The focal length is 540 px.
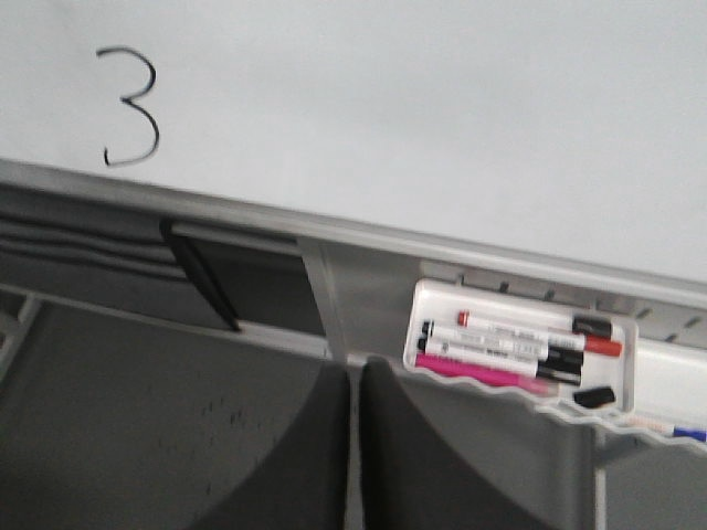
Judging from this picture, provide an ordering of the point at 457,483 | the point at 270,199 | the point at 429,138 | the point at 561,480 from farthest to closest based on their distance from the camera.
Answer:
1. the point at 561,480
2. the point at 270,199
3. the point at 429,138
4. the point at 457,483

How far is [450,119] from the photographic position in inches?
13.05

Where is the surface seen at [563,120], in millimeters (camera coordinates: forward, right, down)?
(317, 120, -77)

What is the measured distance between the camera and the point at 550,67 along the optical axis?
304 mm

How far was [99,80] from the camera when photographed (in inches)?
14.72

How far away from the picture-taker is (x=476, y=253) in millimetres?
370

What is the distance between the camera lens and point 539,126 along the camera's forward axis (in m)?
0.32

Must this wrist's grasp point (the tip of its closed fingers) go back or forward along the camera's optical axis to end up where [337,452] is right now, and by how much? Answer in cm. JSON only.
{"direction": "back", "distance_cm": 3.7}

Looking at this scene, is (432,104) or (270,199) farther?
(270,199)

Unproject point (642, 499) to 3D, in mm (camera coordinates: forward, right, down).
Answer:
(1036, 540, 468)

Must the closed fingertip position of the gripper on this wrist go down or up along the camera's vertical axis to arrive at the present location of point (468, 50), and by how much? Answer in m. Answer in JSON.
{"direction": "up", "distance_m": 0.147}

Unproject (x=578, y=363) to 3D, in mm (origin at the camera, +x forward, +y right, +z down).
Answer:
(480, 194, 97)

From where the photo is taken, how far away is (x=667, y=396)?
497 millimetres

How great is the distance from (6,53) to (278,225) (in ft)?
0.73

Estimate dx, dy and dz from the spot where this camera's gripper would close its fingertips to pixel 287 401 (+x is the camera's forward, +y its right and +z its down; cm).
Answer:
(106.7, -15.4, 29.2)

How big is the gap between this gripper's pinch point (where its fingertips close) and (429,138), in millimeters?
250

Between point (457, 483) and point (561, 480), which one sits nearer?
point (457, 483)

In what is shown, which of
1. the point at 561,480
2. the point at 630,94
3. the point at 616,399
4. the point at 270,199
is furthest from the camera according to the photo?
the point at 561,480

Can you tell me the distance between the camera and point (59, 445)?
117.7cm

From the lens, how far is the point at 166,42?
349mm

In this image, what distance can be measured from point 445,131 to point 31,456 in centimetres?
123.6

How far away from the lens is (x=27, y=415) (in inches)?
47.52

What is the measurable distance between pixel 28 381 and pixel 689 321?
4.300 feet

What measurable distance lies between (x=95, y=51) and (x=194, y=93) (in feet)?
0.23

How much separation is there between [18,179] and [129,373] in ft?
2.96

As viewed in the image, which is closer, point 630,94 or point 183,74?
point 630,94

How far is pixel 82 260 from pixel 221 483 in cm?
66.9
